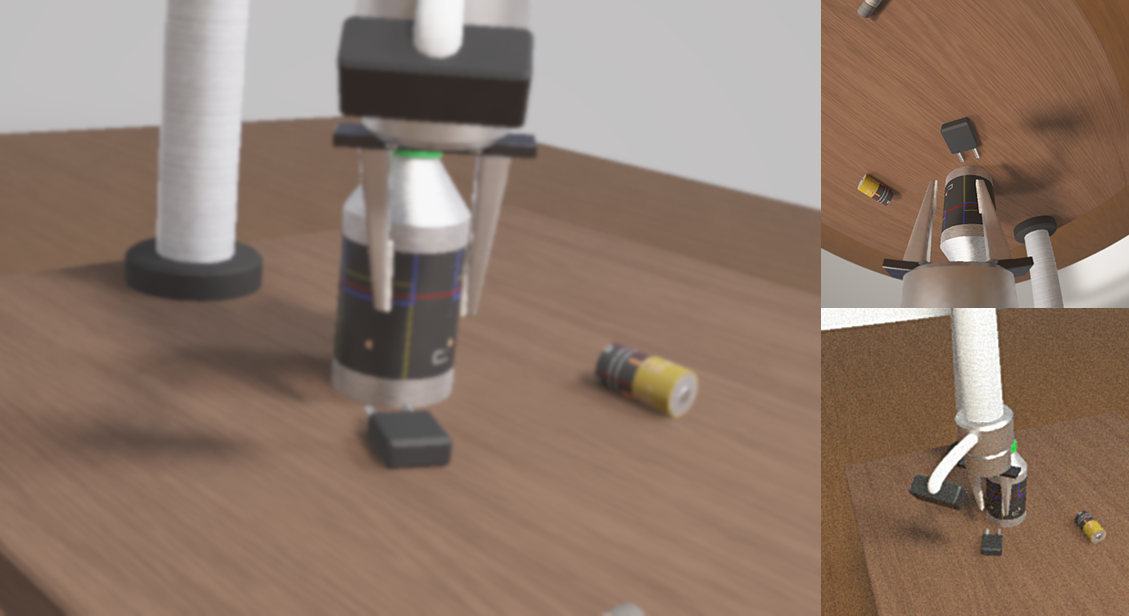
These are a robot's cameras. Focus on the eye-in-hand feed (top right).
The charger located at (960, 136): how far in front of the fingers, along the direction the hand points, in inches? 2.1 inches
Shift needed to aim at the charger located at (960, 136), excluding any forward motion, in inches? right 0.2 inches, up 0.5 inches
